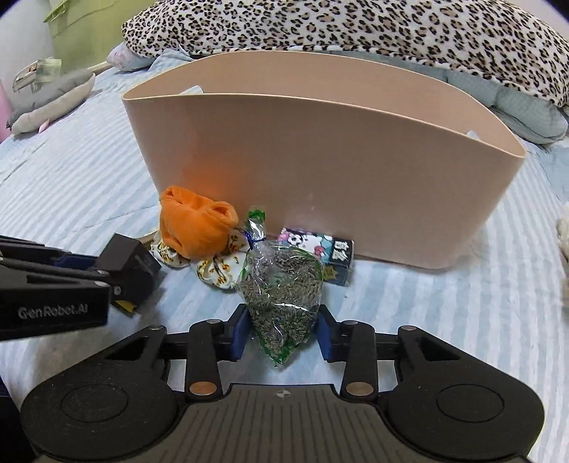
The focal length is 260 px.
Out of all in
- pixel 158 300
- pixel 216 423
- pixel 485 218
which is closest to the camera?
pixel 216 423

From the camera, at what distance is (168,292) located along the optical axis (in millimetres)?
175

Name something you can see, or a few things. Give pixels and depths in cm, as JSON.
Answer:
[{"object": "beige bin", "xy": [320, 160], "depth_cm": 13.3}, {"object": "seed bag", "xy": [281, 285], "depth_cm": 12.1}]

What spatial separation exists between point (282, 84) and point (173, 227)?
0.228 metres

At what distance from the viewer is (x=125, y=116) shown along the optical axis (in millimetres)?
381

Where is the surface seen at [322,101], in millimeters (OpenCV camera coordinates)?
(18, -68, 107)

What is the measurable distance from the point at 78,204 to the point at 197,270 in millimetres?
201

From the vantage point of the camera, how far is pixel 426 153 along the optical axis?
0.366ft

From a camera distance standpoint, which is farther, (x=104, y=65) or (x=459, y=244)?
(x=104, y=65)

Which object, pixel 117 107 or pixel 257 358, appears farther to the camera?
pixel 117 107

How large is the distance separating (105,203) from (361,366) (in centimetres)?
28.4

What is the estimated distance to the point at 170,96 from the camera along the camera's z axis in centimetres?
12.3

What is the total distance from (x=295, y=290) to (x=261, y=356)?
5.5 centimetres

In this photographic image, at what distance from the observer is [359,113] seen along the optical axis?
10.6 centimetres

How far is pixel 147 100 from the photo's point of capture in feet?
0.422

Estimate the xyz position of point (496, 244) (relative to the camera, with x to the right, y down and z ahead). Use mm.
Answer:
(212, -6, 201)

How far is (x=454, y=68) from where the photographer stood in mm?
393

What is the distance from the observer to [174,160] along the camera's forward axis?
16.3 cm
